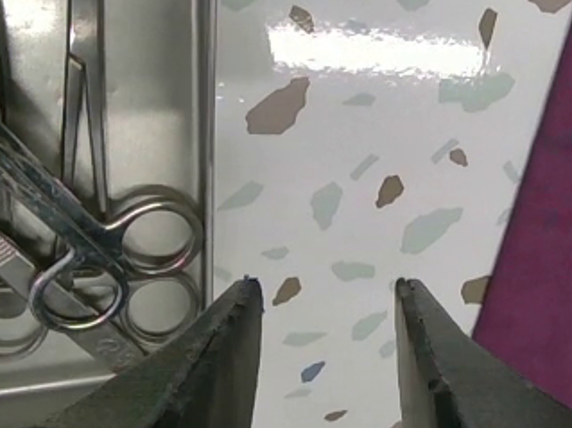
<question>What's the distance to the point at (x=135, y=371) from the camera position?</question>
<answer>~99 mm</answer>
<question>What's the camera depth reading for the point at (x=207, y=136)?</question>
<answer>~200 mm</answer>
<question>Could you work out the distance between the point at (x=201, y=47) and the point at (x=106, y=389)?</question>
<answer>~114 mm</answer>
